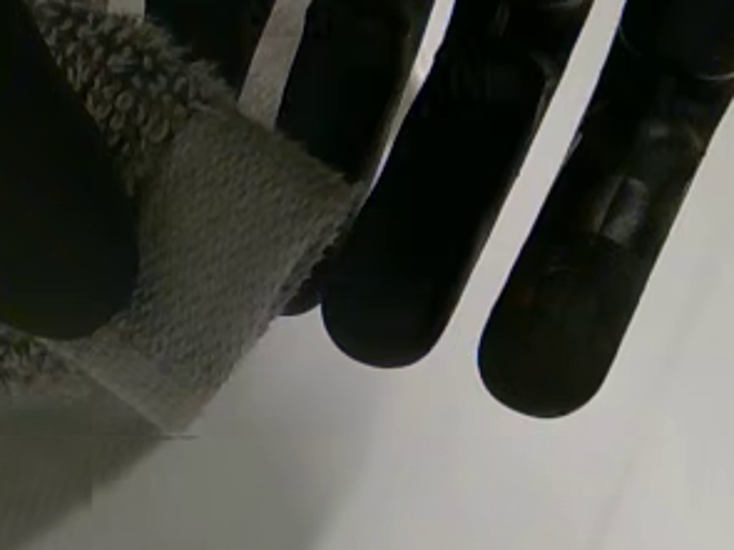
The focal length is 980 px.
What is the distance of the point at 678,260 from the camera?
41.8cm

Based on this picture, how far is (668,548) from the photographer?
310 mm

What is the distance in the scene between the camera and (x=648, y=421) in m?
0.340

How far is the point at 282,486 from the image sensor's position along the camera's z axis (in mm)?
218

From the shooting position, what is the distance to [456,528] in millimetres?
252

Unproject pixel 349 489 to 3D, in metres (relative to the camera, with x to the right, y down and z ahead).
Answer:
(-0.004, 0.051, 0.233)

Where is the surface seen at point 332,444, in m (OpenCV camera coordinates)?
(-0.008, 0.041, 0.236)

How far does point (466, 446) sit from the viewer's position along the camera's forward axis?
271 millimetres

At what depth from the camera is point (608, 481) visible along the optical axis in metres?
0.307

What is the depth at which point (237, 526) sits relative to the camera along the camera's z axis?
0.203 metres

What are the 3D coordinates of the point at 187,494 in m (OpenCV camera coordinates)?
(-0.037, 0.045, 0.197)

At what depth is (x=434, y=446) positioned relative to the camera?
0.859 feet
